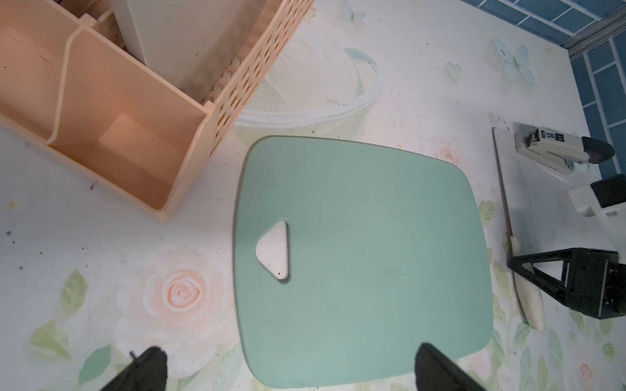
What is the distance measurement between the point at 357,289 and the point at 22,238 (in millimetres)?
295

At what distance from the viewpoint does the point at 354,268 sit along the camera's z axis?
289 millimetres

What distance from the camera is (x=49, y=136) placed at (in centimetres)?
17.0

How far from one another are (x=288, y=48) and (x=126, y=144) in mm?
207

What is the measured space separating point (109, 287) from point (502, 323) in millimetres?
461

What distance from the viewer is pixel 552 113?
0.547 metres

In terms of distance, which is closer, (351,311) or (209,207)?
(209,207)

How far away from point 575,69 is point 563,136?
357 mm

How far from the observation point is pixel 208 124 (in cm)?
16.4

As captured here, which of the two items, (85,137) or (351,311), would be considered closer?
(85,137)

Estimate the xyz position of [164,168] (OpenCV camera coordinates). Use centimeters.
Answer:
(-13.5, -2.3, 22.1)

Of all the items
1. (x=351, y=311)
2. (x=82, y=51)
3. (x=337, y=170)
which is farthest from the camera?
(x=337, y=170)

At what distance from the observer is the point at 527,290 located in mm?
397

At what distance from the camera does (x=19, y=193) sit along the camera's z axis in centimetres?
17.9

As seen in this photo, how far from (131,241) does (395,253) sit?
0.900ft

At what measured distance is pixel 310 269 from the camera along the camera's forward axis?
26.7 cm

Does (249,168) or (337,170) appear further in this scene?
(337,170)

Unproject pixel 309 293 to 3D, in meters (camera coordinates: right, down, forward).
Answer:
(-0.005, 0.093, 0.261)

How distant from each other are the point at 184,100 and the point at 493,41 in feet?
1.923

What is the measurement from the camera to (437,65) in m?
0.427

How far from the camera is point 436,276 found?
0.335 m

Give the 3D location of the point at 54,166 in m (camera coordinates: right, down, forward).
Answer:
(-0.209, -0.022, 0.191)

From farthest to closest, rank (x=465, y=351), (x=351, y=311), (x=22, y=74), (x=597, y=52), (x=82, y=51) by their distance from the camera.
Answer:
1. (x=597, y=52)
2. (x=465, y=351)
3. (x=351, y=311)
4. (x=22, y=74)
5. (x=82, y=51)
